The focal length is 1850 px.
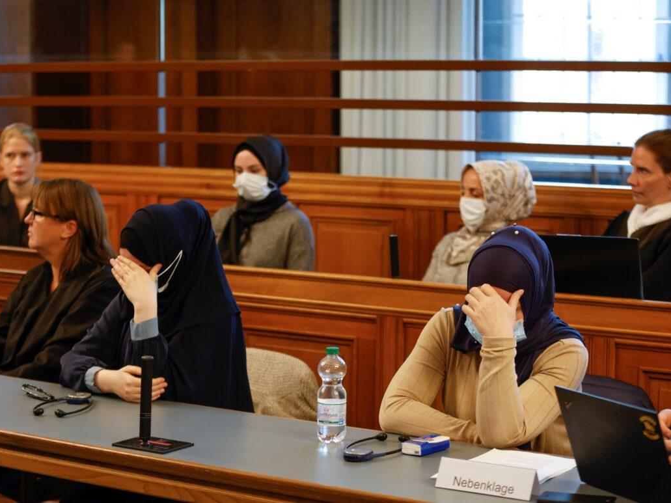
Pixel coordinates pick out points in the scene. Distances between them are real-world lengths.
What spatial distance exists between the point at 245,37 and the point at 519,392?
9.45 metres

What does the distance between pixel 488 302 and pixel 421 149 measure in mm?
7048

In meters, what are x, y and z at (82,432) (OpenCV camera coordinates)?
(-0.64, 0.46, 4.66)

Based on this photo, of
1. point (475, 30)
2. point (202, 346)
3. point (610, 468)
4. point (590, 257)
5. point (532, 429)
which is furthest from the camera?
point (475, 30)

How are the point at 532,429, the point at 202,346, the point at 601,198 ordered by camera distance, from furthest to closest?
the point at 601,198, the point at 202,346, the point at 532,429

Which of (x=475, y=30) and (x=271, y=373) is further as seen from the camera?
(x=475, y=30)

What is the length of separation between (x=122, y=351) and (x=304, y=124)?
323 inches

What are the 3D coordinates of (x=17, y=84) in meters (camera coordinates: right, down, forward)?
(-2.46, -1.29, 14.25)

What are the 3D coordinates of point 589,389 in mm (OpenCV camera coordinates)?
(725, 393, 5270)

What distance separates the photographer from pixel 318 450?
4394 millimetres

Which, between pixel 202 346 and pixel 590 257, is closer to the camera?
pixel 202 346

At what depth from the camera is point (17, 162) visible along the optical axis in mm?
10053

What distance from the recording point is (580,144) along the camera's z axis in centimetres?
1043

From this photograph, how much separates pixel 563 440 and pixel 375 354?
254 centimetres

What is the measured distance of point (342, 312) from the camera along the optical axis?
741cm

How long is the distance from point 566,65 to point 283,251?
2.07 meters

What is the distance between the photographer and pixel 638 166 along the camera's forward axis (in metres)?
8.18

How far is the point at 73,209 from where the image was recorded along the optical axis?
682 centimetres

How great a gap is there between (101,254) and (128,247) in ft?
4.39

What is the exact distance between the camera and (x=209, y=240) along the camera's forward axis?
18.9ft

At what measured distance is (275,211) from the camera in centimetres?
932

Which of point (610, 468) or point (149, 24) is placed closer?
point (610, 468)

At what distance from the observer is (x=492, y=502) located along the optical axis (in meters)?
3.72
